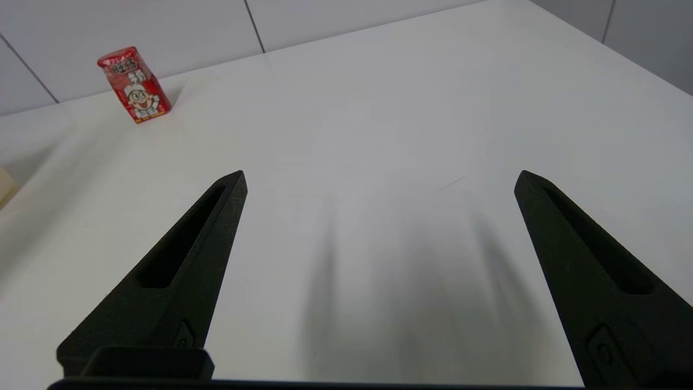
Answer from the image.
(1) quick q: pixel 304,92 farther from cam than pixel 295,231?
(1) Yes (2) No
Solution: 1
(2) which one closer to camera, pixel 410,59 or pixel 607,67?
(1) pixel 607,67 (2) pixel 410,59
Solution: 1
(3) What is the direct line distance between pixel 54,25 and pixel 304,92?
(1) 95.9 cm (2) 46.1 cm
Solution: 2
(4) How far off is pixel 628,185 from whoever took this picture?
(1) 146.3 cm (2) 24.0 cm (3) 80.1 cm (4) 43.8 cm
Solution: 2
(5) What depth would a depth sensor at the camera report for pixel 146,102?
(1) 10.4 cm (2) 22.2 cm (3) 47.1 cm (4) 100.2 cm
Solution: 3
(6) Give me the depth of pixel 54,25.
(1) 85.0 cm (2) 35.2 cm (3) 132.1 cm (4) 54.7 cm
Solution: 4
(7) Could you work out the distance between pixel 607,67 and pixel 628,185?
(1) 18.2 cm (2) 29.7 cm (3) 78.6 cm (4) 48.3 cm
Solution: 1
